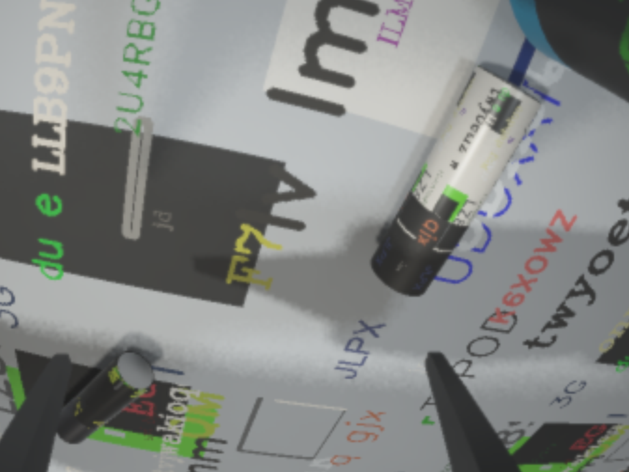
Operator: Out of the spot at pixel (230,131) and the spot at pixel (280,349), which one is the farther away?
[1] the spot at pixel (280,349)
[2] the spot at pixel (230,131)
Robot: 1
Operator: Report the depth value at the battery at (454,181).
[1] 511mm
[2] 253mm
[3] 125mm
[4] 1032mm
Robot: 3
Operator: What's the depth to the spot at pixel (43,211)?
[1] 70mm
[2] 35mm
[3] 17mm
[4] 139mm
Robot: 4
